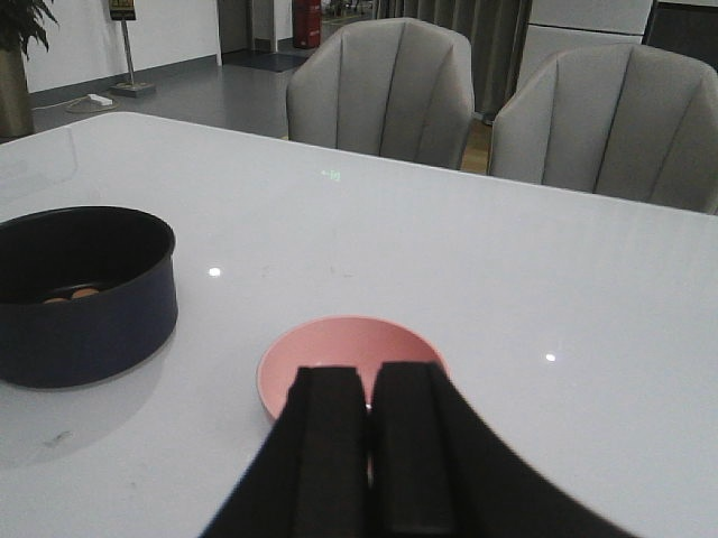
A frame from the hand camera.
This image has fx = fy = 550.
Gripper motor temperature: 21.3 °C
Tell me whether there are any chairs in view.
Yes, there are chairs in view.
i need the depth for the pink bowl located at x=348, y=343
The distance between the camera and the pink bowl located at x=348, y=343 comes out to 0.437 m.
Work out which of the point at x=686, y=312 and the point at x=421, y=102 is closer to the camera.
Between the point at x=421, y=102 and the point at x=686, y=312, the nearer to the camera turns out to be the point at x=686, y=312.
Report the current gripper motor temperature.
The gripper motor temperature is 21.3 °C.
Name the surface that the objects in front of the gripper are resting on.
They are resting on a smooth white tabletop.
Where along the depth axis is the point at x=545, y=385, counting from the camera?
The distance between the camera and the point at x=545, y=385 comes out to 0.469 m.
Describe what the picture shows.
A dark round pot and a pink bowl sit on a white table, with two padded grey chairs behind it and black gripper fingers reaching in from the bottom.
